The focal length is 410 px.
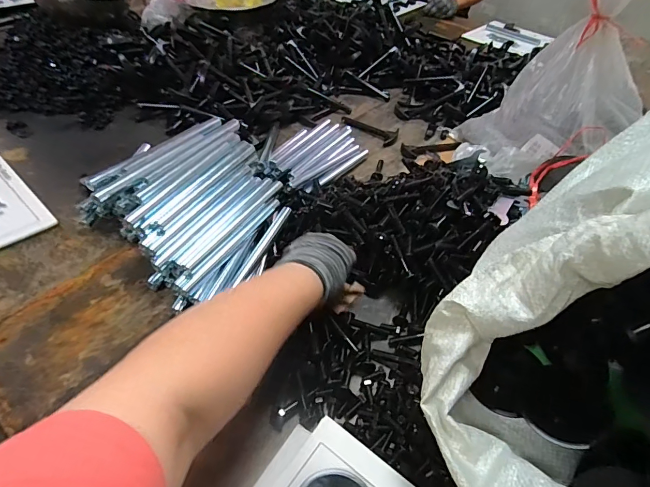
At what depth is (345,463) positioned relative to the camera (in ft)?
1.153

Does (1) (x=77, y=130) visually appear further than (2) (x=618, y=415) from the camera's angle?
Yes

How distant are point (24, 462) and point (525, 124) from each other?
27.81 inches

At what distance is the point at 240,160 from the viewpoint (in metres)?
0.564

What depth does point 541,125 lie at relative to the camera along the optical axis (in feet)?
1.993

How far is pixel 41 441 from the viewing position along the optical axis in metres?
0.194

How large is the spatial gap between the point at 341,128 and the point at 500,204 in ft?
1.167

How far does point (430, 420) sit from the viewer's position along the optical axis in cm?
30.5

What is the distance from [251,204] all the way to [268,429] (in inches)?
10.92

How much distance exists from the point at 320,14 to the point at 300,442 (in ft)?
3.313

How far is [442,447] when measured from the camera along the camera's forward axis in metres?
0.300

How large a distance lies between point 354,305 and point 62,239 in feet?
1.336

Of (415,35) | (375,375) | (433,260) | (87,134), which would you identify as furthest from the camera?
(415,35)

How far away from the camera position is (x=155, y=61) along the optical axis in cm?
78.9

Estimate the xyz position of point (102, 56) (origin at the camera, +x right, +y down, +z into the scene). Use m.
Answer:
(-0.453, -0.381, 0.838)

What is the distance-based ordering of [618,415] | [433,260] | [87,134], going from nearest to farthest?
[618,415], [433,260], [87,134]

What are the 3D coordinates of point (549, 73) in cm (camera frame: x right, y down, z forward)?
(33.5, -25.4, 60.3)

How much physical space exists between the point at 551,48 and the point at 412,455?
60.7cm

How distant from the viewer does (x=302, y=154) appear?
0.688m

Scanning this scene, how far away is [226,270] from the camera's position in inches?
19.52

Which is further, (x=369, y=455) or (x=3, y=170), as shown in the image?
(x=3, y=170)

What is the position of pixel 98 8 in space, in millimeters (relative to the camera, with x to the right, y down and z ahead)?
(-456, -476, 831)

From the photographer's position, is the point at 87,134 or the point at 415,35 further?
the point at 415,35
